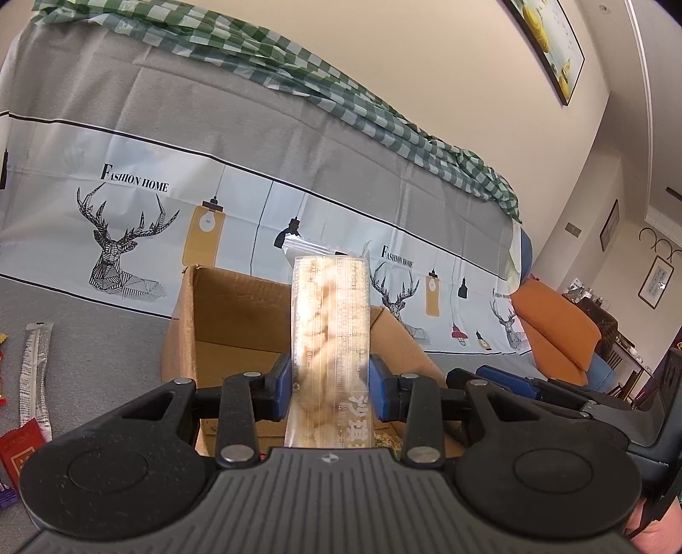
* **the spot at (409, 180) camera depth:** 30.0 inches
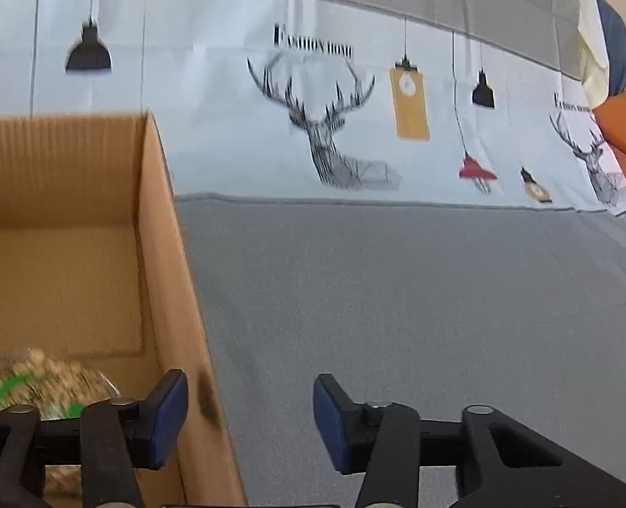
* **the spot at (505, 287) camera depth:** 19.0 inches
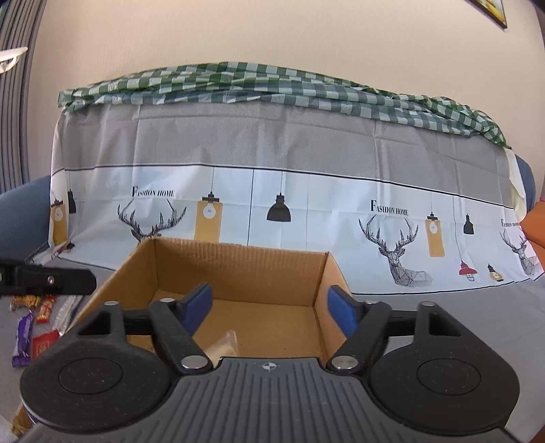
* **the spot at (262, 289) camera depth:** 15.6 inches
